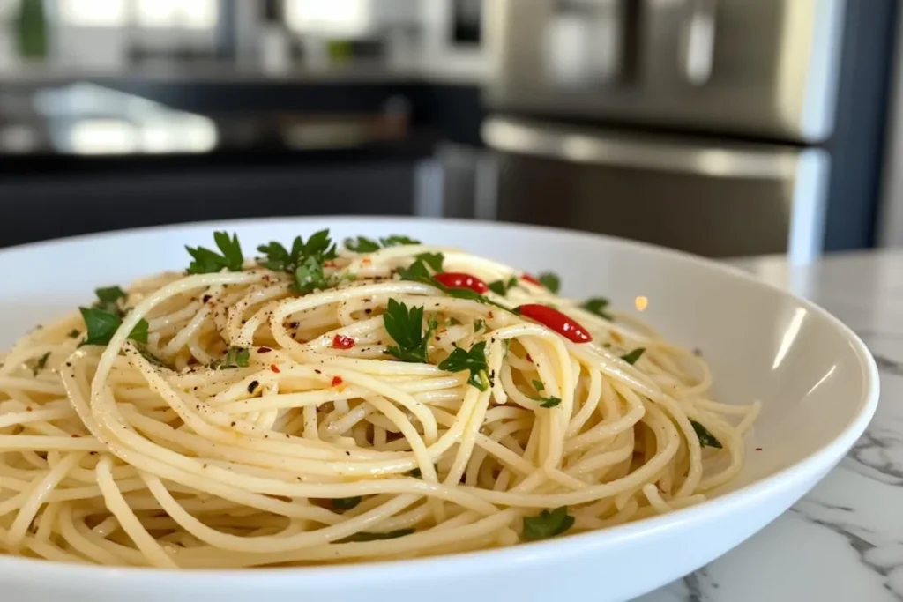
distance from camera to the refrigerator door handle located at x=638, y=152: 2.98 m.
